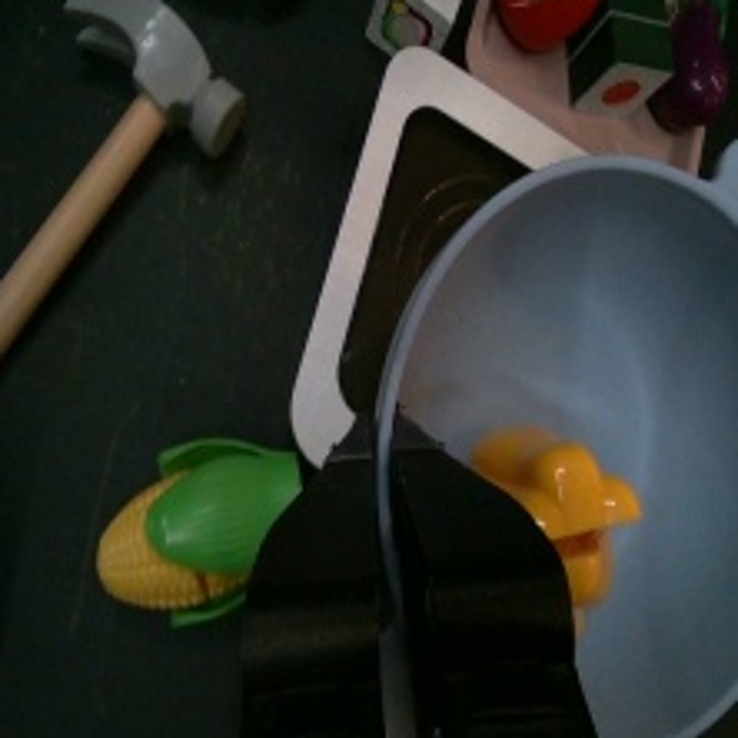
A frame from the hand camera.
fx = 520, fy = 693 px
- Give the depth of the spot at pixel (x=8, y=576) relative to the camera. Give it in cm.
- Roughly 20.2 cm.
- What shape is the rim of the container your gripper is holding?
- The rim is round.
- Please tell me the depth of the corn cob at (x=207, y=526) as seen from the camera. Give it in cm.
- Roughly 17.7 cm.
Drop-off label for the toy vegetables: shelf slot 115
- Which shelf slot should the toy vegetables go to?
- Slot 115
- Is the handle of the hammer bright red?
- No, it's light tan.
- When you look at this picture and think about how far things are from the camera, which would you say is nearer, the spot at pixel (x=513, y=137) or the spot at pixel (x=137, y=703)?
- The spot at pixel (x=137, y=703).
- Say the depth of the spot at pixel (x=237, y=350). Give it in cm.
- Roughly 24.0 cm.
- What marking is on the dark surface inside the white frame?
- Thin curved concentric lines.
